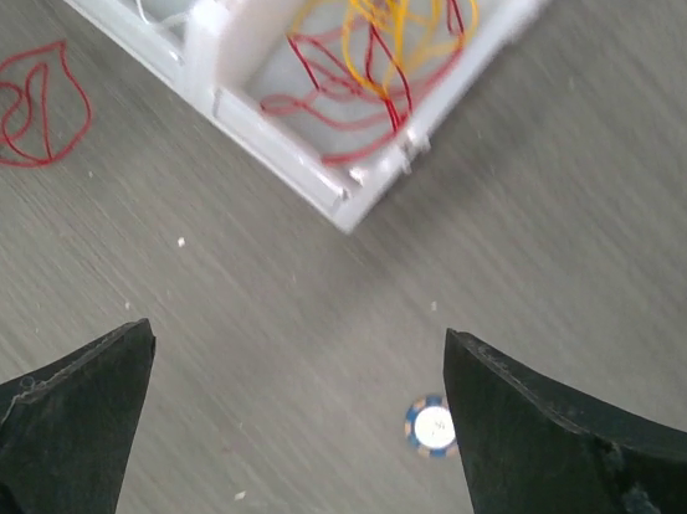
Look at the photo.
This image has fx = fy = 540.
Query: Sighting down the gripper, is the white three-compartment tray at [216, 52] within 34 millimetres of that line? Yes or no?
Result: No.
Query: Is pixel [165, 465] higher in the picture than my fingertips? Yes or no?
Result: No.
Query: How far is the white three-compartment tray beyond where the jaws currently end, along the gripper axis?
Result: 180 millimetres.
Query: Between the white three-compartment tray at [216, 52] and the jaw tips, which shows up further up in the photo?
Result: The white three-compartment tray at [216, 52].
